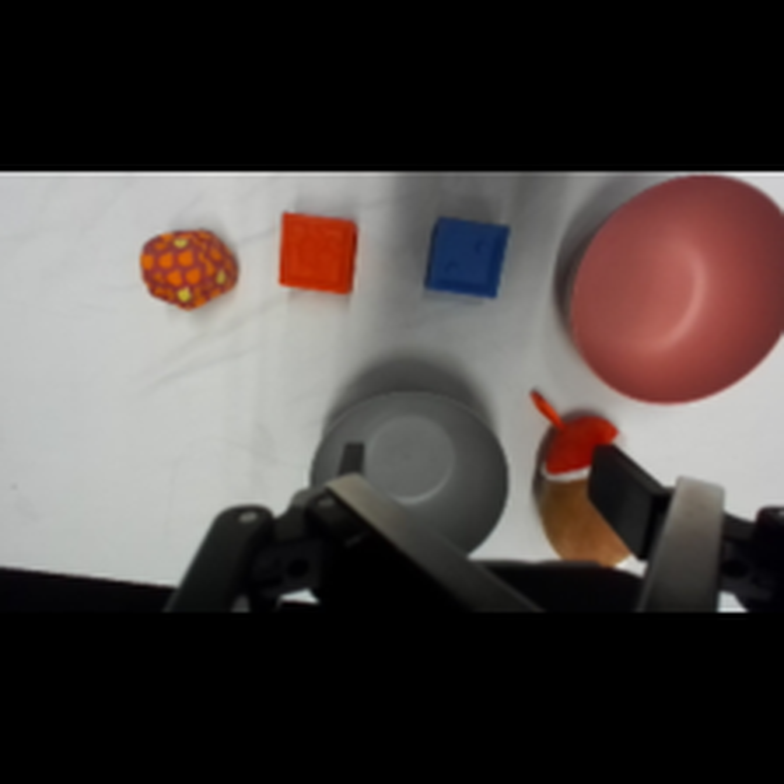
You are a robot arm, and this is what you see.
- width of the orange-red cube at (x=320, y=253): 5.8cm
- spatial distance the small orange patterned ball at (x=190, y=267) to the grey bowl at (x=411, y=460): 26.0cm
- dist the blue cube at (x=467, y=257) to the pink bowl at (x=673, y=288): 20.3cm
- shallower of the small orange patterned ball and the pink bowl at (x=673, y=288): the small orange patterned ball
